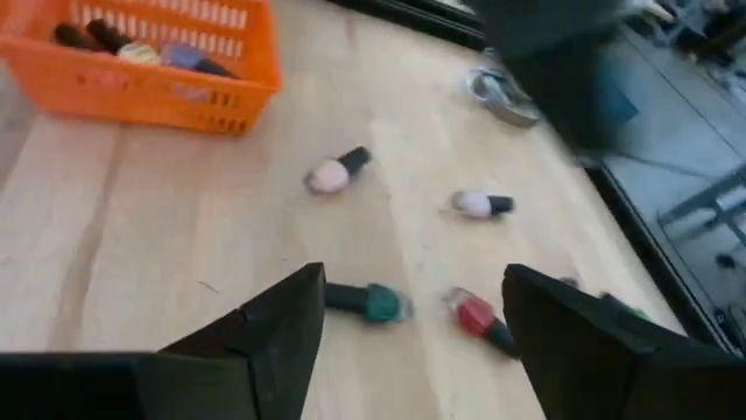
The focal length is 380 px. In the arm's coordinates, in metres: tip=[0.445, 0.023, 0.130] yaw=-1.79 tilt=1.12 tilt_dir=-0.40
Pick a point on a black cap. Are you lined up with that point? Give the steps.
Black cap: pixel (356, 159)
Going straight down, the gripper lands at: (311, 395)
Offset right in the image ≈ 0.009 m
Offset up in the image ≈ 0.166 m
Image right, in the arm's axes = (cos(yaw), sin(yaw)) = (cos(-1.79), sin(-1.79)) = (-0.217, -0.976)
Image up, in the arm's axes = (-sin(yaw), cos(yaw)) = (0.976, -0.217)
Move = offset right · image right + offset up · image up = 0.009 · (-0.217, -0.976) + 0.166 · (0.976, -0.217) = (0.160, -0.045) m
New position = tip + move = (0.445, 0.023) + (0.160, -0.045) = (0.605, -0.022) m
Distance to move = √(0.160² + (-0.045)²) = 0.166 m
Lined up (within 0.02 m)? 0.166 ≥ 0.02, so no
